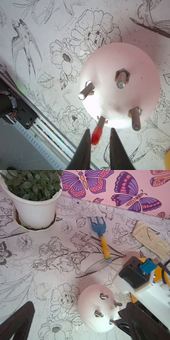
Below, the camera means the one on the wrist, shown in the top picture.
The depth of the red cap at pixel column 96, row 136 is 3.8 inches.
